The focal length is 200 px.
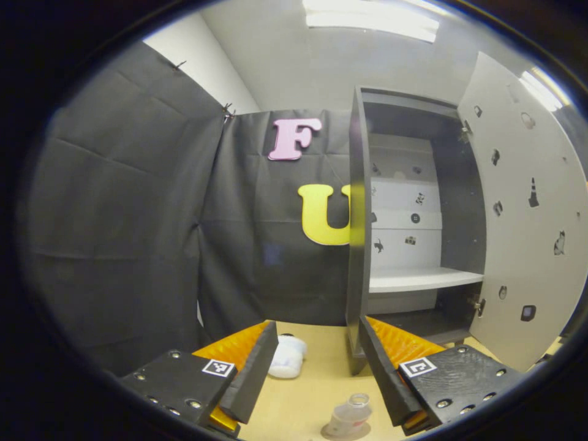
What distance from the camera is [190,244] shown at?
0.87 meters

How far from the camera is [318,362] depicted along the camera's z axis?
0.48 metres

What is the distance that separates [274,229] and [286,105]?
251.0 cm

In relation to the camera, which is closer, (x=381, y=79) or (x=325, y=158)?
(x=325, y=158)

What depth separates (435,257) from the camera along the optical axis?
1.971 ft

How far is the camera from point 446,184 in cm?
57.5

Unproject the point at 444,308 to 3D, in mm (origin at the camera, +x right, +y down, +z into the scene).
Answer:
(529, 365, 483)

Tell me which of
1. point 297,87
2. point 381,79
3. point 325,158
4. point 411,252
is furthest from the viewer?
point 297,87

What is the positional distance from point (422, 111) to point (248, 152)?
88.9 cm

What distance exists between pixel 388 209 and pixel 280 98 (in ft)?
8.53

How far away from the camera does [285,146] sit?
1016 mm

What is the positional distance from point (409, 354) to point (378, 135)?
90.2cm

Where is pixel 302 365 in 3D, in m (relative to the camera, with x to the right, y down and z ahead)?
(0.009, 0.522, 0.463)

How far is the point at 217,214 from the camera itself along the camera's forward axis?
95.3 cm

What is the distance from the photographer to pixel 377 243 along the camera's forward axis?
0.66 m

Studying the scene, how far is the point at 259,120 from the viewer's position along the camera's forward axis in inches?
42.92

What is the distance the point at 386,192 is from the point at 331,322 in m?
0.71

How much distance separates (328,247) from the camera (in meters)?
0.86

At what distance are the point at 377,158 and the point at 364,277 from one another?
0.59 meters

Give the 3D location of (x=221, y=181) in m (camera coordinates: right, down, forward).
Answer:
(-0.395, -0.235, 0.990)

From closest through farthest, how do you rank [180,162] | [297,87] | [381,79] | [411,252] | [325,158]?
[411,252] → [180,162] → [325,158] → [381,79] → [297,87]

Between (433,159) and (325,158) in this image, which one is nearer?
(433,159)
